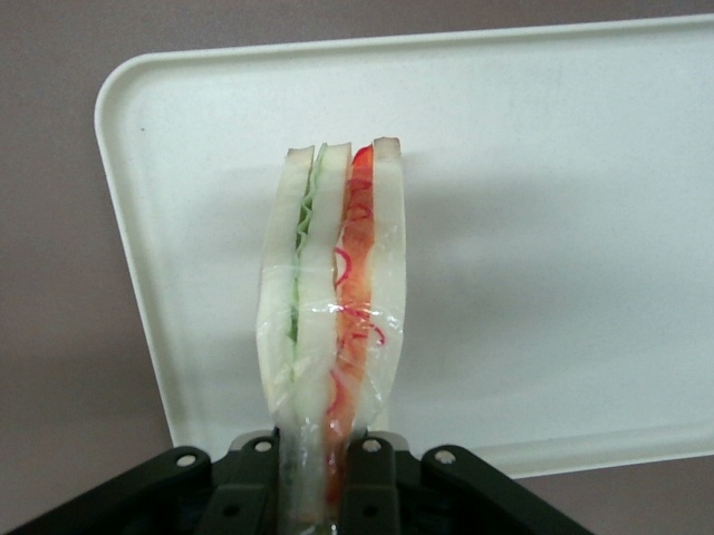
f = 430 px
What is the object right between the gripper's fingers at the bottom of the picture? It is a sandwich in clear plastic wrap.
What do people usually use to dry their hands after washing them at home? A towel
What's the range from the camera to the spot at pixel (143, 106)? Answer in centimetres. 21 centimeters
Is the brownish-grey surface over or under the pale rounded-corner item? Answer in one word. Under
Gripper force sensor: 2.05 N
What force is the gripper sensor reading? The gripper force sensor reads 2.05 N.
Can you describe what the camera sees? A black gripper at the bottom of the view is at one end of a sandwich wrapped in clear plastic. The sandwich has white bread with green and orange-red fillings. Behind it is a white tray with rounded corners on a brownish-grey surface.
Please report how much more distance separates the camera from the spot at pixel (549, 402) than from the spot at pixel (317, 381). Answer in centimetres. 16 centimeters
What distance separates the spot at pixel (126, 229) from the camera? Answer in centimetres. 22 centimeters
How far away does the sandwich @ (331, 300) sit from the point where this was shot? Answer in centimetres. 12 centimeters
